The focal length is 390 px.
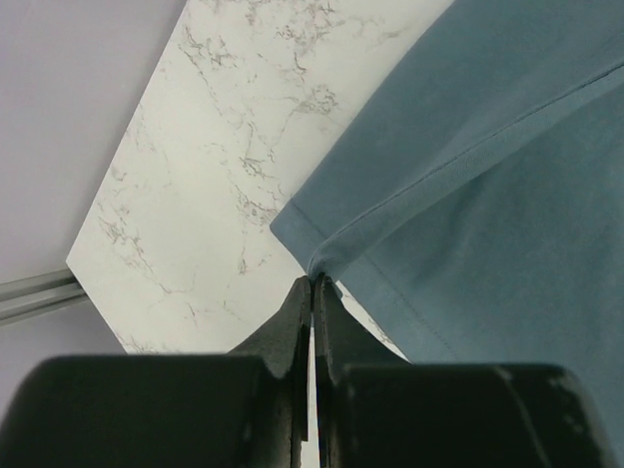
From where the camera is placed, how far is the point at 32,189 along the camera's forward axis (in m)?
0.320

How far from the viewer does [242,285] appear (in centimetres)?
29.5

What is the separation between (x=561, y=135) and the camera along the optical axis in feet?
0.574

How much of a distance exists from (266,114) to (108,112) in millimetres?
143

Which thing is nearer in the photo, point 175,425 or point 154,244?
point 175,425

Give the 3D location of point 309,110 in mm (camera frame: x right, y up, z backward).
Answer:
(-2, 77, -245)

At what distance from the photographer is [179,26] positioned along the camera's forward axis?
28.6cm

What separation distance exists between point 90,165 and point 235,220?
0.510ft

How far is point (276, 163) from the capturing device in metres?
0.263

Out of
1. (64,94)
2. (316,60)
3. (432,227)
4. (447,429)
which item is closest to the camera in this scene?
(447,429)

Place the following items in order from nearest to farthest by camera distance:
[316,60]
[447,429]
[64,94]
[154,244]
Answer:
[447,429]
[316,60]
[64,94]
[154,244]

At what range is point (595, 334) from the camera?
0.601ft

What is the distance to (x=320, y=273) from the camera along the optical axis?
14.9 cm

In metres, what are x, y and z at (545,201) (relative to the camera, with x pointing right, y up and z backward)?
(0.112, 0.016, -0.184)

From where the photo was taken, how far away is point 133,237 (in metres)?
0.349

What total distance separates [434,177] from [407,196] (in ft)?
0.051

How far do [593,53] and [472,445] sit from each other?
0.642 ft

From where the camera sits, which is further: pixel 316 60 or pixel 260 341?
pixel 316 60

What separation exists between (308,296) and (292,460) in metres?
0.057

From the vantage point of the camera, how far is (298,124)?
250mm

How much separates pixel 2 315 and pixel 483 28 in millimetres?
457

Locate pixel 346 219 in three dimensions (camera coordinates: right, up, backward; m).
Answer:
(0.021, 0.009, -0.231)

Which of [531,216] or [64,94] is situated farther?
[64,94]
